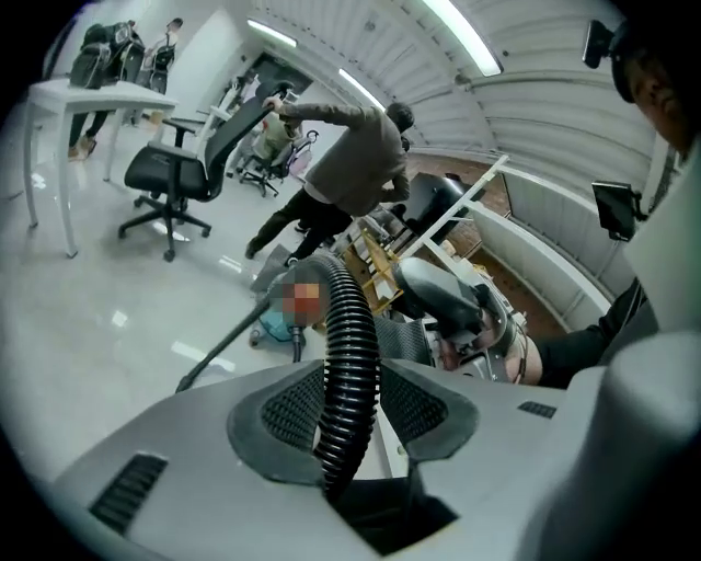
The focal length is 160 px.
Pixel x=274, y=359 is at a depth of 86cm.
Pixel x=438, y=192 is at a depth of 162cm.
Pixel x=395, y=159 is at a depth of 86cm.
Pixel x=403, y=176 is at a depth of 98cm.
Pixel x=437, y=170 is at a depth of 244cm.
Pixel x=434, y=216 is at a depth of 156cm.
